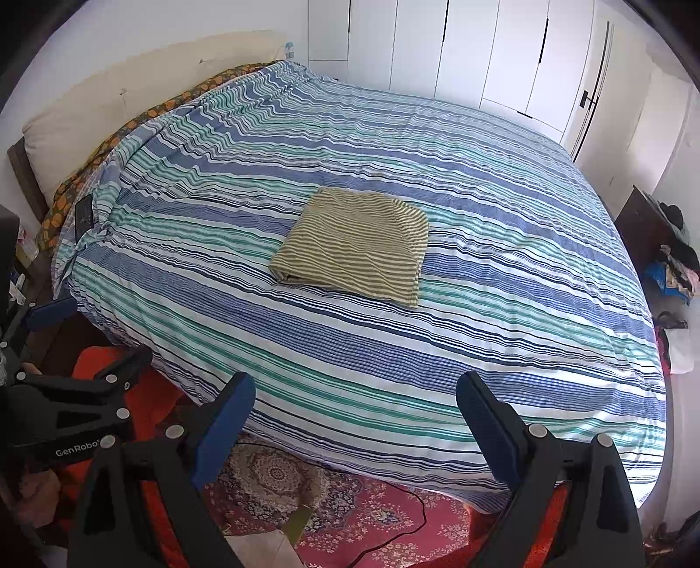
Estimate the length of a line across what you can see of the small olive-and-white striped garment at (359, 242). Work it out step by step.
Physical span ~ 23.8 cm
Edges: (291, 230), (424, 255)
Span in pixels = sqrt((424 - 291)**2 + (255 - 230)**2) = 135 px
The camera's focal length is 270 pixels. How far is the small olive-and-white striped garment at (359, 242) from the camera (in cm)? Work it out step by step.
Depth = focal length * physical span / span in pixels = 270 * 23.8 / 135 = 47.6 cm
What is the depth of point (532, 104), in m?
1.407
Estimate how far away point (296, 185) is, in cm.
58.8
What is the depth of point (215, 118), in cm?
73.1
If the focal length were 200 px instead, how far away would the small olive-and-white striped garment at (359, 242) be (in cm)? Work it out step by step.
Depth = focal length * physical span / span in pixels = 200 * 23.8 / 135 = 35.3 cm
